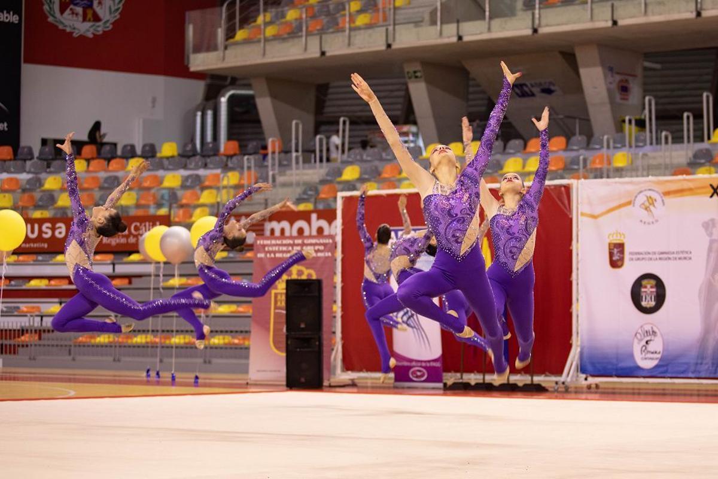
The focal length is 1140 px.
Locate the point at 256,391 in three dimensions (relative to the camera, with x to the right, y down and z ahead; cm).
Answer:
(-111, 164, 1229)

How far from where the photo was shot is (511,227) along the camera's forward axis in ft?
35.0

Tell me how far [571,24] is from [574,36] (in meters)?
0.66

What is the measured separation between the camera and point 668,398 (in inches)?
445

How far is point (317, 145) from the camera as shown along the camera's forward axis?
2150 cm

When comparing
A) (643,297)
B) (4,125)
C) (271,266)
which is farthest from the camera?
(4,125)

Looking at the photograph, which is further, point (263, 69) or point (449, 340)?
point (263, 69)

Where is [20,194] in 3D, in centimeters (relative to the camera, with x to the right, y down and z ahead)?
(-693, -93, 2330)

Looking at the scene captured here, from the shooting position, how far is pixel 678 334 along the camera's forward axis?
12320 millimetres

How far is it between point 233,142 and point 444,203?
53.7ft

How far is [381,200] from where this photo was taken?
568 inches

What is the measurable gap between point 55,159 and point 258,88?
194 inches

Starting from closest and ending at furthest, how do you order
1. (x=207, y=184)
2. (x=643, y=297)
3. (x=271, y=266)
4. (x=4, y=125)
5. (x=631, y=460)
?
(x=631, y=460), (x=643, y=297), (x=271, y=266), (x=207, y=184), (x=4, y=125)

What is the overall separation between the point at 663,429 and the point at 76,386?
764 cm

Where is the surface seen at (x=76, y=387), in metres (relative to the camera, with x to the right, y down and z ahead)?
(-3.17, 1.66, 12.76)

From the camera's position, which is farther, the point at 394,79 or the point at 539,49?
the point at 394,79

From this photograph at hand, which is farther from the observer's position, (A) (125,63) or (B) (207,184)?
(A) (125,63)

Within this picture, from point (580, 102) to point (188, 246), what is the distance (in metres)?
11.2

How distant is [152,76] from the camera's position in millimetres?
28250

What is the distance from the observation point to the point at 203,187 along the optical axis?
22.1 metres

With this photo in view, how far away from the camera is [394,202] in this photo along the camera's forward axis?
14.3m

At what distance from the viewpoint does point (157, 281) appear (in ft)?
63.0

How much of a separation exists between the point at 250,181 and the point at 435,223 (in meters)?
12.8
